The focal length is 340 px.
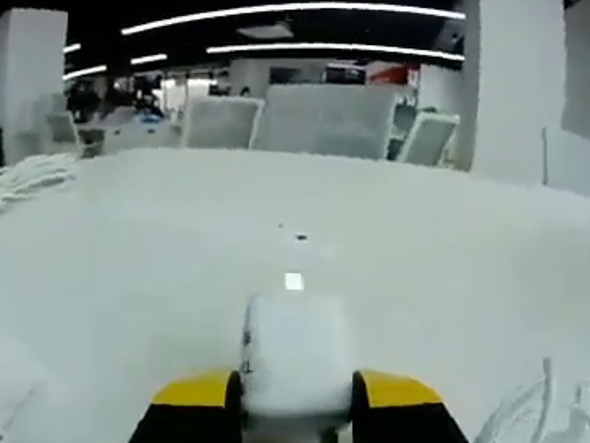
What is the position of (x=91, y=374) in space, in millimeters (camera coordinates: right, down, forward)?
(-98, 73, 131)

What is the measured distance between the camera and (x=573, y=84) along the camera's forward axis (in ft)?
6.765

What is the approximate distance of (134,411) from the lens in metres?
0.116

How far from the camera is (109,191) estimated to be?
466 millimetres

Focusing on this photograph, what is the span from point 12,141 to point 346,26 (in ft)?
14.772

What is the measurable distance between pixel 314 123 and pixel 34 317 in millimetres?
993

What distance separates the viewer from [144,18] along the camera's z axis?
3.970m

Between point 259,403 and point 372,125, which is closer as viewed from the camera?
point 259,403

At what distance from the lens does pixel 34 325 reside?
6.12 inches

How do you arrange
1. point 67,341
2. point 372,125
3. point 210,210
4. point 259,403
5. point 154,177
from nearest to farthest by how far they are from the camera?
point 259,403 → point 67,341 → point 210,210 → point 154,177 → point 372,125

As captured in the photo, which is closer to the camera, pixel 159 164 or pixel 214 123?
pixel 159 164

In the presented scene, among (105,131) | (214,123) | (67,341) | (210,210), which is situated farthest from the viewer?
(105,131)

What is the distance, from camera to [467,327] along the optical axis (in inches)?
7.21

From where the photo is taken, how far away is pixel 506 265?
270mm

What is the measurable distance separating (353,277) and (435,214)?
0.748ft

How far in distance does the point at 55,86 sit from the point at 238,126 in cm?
353.0

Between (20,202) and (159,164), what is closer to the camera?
(20,202)

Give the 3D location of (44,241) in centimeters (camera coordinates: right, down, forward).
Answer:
(-24.7, 1.9, 27.2)

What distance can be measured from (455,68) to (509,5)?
2195 millimetres

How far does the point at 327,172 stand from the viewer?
0.654 metres

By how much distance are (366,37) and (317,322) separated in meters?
4.573

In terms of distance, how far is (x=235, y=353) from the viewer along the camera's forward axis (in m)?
0.161

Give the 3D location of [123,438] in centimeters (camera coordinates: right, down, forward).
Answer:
(-6.7, 8.4, 10.1)
